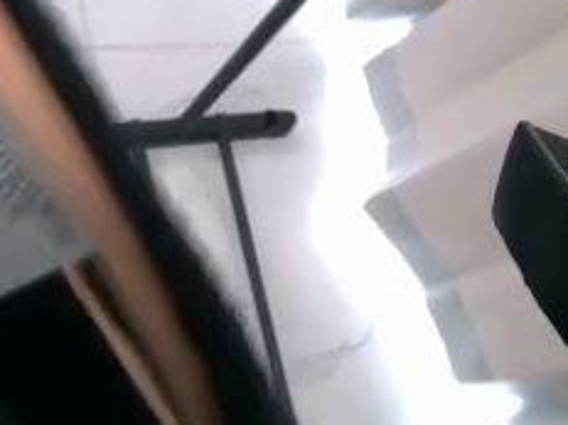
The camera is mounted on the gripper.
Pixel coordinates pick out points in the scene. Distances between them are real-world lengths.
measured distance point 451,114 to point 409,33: 168 mm
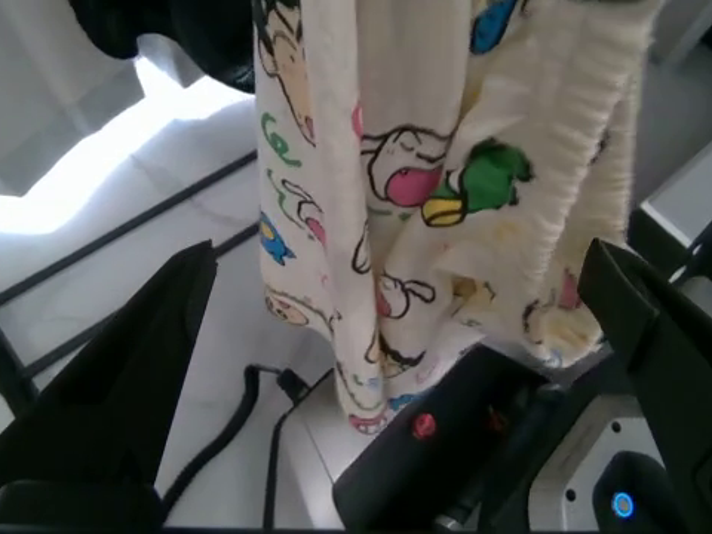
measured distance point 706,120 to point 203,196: 1220 mm
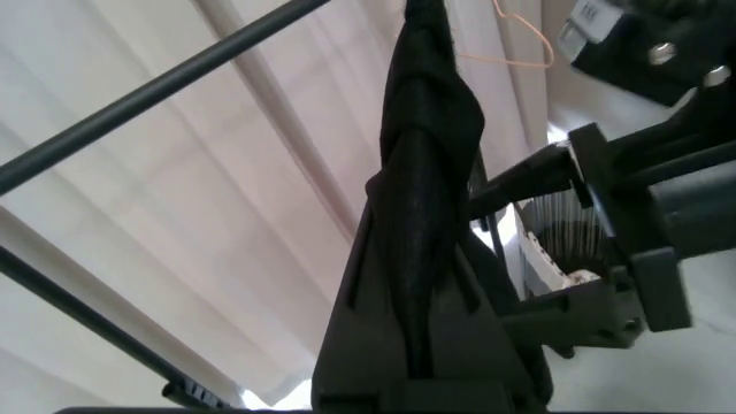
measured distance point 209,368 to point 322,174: 664 mm
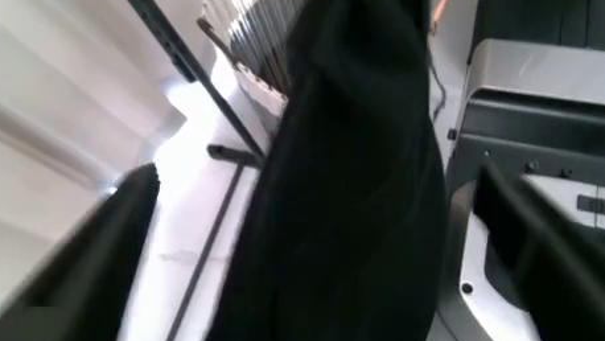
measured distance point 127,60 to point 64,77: 195 mm
